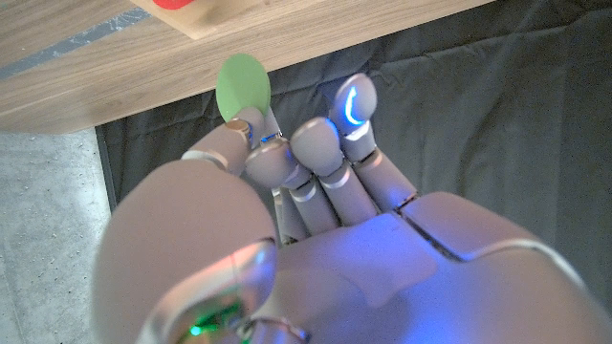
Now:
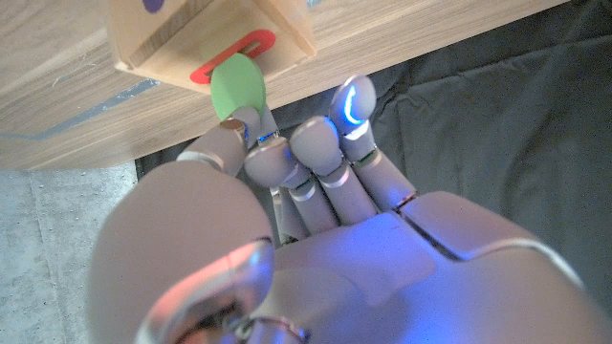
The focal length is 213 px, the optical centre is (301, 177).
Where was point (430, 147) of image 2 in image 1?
[398, 124]
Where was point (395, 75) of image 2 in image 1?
[369, 50]
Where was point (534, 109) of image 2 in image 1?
[488, 92]
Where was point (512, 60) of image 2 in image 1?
[472, 45]
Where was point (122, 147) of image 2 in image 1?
[79, 109]
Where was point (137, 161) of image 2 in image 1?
[98, 128]
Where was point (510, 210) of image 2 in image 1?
[463, 185]
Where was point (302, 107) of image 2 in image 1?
[279, 77]
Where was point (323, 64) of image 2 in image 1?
[299, 30]
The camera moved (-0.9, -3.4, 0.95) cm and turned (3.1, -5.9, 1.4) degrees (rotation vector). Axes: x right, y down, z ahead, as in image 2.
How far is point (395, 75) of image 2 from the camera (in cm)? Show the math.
Match in image 1: (369, 50)
Lens distortion: small, but non-square pixels can throw off triangulation
Estimated depth ≈ 46.5 cm
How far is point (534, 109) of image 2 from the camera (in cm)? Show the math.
Match in image 1: (488, 92)
Lens distortion: small, but non-square pixels can throw off triangulation
Estimated depth ≈ 42.5 cm
